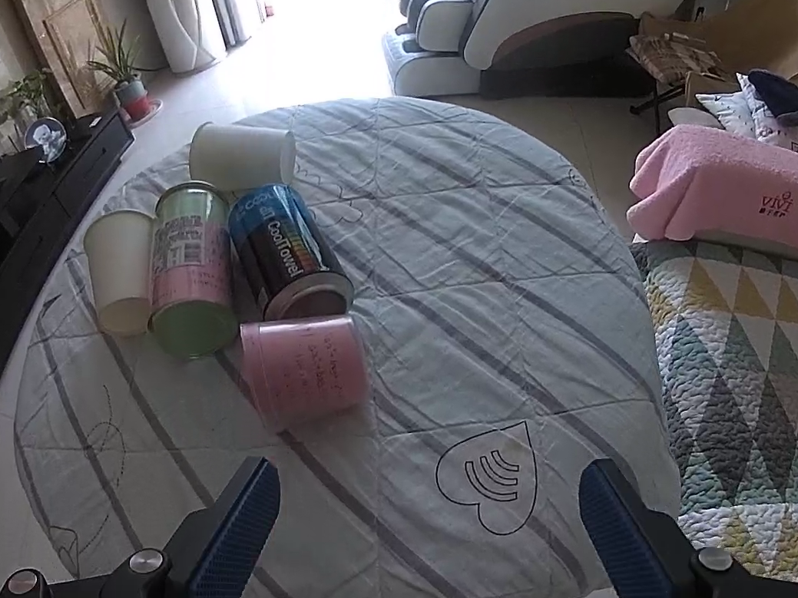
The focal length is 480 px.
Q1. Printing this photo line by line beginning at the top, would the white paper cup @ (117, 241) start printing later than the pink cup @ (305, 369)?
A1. no

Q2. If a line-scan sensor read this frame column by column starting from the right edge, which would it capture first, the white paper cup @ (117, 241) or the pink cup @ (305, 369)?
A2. the pink cup

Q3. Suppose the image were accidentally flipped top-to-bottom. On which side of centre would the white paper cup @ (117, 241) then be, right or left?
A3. left

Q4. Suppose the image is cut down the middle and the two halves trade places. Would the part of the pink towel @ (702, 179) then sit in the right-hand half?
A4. no

